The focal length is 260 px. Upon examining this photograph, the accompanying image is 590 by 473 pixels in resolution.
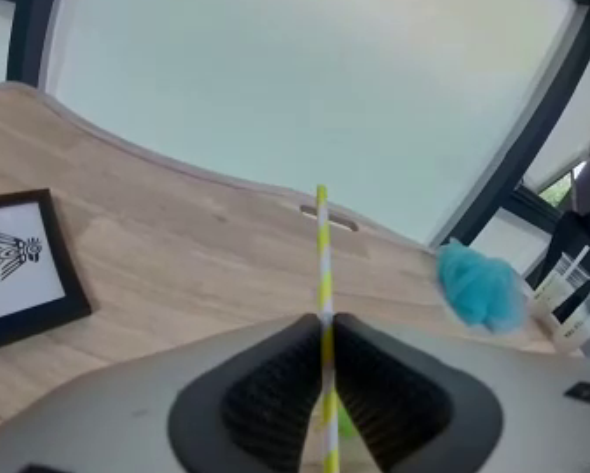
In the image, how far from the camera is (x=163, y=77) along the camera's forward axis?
597 mm

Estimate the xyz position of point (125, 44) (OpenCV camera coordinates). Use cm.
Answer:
(-47.2, -48.1, 52.8)

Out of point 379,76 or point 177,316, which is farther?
point 379,76

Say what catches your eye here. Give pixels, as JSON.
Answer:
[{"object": "yellow-and-white striped straw", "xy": [326, 261]}]

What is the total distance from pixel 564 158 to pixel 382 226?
4.663ft

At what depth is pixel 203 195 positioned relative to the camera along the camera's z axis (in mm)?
361

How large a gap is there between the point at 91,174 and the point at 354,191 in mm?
739

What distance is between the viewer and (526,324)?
44.6 cm

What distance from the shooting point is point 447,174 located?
0.840 metres

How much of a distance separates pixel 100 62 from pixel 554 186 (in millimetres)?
2167

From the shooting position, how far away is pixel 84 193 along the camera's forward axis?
0.262 m

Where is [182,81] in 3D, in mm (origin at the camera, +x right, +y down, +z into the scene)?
(-312, -401, 608)

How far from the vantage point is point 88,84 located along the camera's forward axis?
58.5cm

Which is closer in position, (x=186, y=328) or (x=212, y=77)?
(x=186, y=328)

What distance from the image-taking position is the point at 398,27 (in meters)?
0.529

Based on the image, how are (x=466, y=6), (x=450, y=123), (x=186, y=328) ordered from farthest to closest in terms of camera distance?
(x=450, y=123) → (x=466, y=6) → (x=186, y=328)

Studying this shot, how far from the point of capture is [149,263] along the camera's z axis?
0.249 metres

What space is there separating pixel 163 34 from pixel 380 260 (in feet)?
2.426
